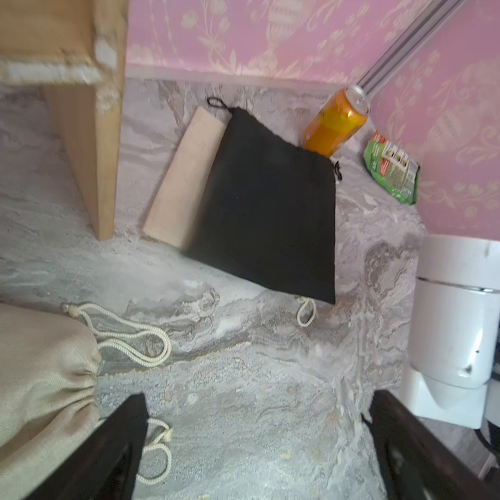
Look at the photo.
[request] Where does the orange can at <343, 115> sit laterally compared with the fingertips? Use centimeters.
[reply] Probably 12.5 cm to the right.
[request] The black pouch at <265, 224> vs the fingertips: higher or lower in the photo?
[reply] The black pouch at <265, 224> is higher in the photo.
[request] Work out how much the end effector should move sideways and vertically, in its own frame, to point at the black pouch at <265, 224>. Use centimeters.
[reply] Move the gripper 0.7 cm to the right and 6.4 cm down.
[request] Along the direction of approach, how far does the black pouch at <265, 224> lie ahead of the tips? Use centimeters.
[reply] That'd be 29.7 cm.
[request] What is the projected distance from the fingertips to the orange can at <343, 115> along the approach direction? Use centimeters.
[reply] 40.0 cm in the pointing direction.
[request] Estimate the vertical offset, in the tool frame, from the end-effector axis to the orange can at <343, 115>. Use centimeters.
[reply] The up/down offset of the orange can at <343, 115> from the tool axis, in the gripper's frame, is 6.1 cm up.
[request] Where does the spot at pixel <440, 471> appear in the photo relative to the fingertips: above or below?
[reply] In the photo, the spot at pixel <440, 471> is below the fingertips.
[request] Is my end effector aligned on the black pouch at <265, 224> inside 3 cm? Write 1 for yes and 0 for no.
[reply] 0
